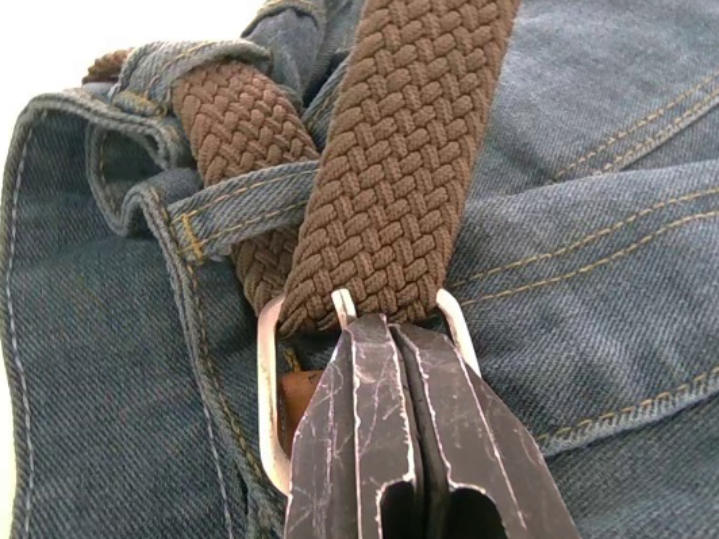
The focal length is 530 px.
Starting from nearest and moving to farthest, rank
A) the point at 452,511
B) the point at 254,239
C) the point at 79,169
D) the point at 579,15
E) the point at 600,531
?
the point at 452,511 < the point at 600,531 < the point at 254,239 < the point at 79,169 < the point at 579,15

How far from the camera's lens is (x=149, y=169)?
130 mm

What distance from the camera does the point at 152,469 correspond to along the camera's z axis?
97 mm

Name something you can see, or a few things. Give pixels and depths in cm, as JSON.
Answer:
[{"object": "buckle", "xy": [270, 384], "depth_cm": 9.3}]

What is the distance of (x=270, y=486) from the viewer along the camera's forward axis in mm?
89

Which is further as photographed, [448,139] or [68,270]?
[68,270]

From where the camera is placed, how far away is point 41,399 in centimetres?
10.5

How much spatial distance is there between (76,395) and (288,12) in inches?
4.17

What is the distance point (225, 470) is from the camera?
0.313 feet

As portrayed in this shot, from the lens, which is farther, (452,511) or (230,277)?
(230,277)

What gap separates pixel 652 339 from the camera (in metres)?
0.098

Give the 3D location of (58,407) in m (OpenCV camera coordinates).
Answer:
(-0.060, 0.027, 0.104)

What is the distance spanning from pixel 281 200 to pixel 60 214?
0.203ft

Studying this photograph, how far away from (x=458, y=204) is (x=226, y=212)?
0.045m

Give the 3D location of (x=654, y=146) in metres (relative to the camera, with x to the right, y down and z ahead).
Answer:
(0.074, -0.031, 0.134)

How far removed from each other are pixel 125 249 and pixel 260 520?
7.1 centimetres

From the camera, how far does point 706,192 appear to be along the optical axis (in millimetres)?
116

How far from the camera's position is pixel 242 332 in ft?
0.355
